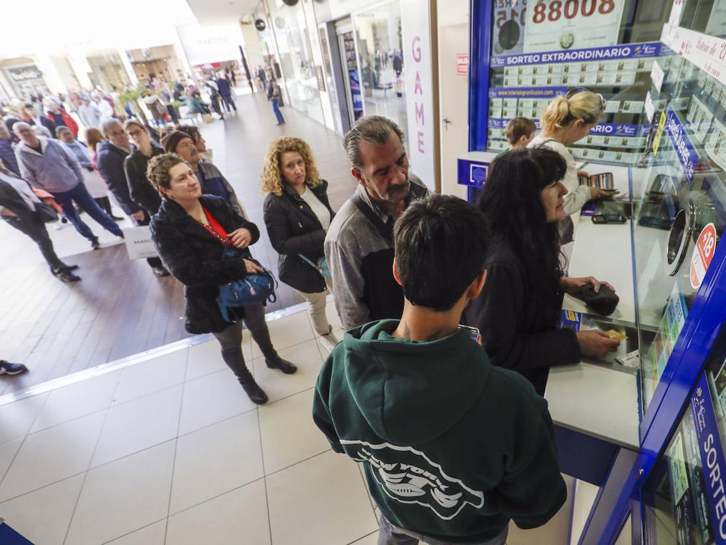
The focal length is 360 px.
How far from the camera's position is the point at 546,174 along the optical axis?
3.88 feet

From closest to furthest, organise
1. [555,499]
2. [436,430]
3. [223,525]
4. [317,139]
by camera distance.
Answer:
[436,430]
[555,499]
[223,525]
[317,139]

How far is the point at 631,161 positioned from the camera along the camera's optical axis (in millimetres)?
2411

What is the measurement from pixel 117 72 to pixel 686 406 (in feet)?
101

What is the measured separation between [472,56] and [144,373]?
3851 mm

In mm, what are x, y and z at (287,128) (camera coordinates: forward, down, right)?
(10997, -4389, -2286)

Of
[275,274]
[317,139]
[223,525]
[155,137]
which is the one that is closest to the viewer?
[223,525]

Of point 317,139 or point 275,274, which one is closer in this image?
point 275,274

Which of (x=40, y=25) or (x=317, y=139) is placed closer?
(x=317, y=139)

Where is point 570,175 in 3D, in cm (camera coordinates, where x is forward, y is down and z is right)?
(199, -54, 116)

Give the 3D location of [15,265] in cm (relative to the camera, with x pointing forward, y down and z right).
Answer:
(531, -11, -503)

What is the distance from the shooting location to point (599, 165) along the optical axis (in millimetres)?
2542

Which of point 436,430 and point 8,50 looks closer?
point 436,430

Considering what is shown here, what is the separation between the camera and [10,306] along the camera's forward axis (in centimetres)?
424

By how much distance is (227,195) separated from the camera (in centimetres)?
325

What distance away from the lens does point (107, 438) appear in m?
2.54

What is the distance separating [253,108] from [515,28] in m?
16.2

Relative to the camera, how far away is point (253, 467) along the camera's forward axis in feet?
7.21

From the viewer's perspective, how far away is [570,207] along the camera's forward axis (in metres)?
1.99

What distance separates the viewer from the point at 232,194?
3308 mm

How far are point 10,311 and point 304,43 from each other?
327 inches

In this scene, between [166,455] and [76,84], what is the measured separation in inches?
1075

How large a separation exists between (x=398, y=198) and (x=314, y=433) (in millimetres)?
1640
